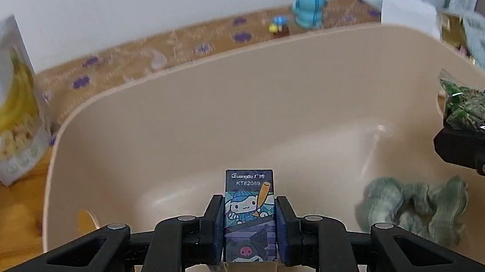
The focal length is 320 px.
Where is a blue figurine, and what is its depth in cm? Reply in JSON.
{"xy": [310, 6], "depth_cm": 46.2}
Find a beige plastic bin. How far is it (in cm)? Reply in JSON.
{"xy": [182, 103], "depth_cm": 23.1}
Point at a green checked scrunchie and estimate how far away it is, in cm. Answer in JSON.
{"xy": [411, 207], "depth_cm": 23.5}
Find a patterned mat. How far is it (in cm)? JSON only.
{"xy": [173, 47], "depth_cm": 47.2}
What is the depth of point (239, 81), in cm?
23.9
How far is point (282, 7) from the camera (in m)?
0.552
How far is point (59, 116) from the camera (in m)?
0.376
